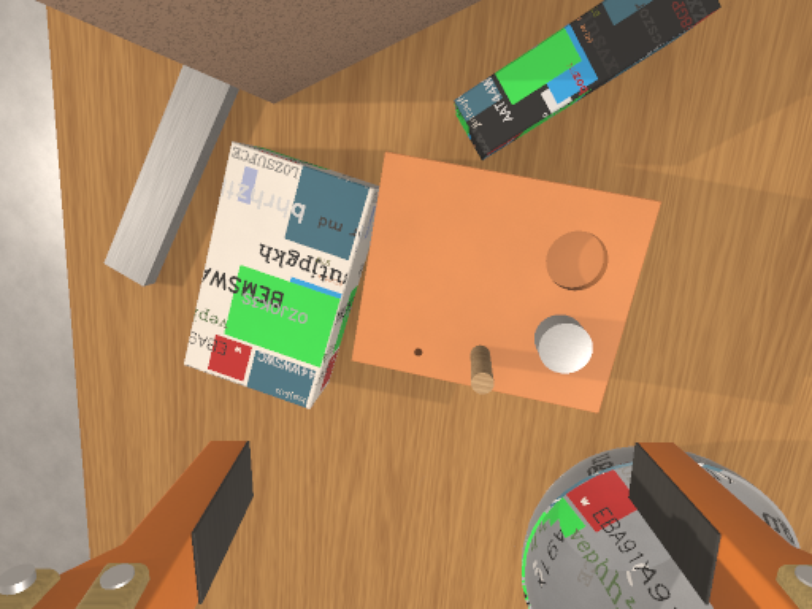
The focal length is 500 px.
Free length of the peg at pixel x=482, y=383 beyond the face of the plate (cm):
3.9 cm
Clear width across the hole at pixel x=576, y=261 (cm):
2.9 cm
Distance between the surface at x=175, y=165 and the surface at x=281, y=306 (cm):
11.0 cm
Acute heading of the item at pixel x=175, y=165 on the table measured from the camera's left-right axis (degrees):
60°
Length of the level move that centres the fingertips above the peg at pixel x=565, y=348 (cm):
5.1 cm
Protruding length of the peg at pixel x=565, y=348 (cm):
1.7 cm
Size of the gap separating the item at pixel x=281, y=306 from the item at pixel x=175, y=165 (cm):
2.8 cm
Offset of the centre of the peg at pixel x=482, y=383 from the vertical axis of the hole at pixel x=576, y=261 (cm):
6.5 cm
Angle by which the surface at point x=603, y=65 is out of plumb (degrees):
89°
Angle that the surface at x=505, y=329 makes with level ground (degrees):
0°
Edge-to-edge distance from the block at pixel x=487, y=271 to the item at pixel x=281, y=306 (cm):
0.5 cm
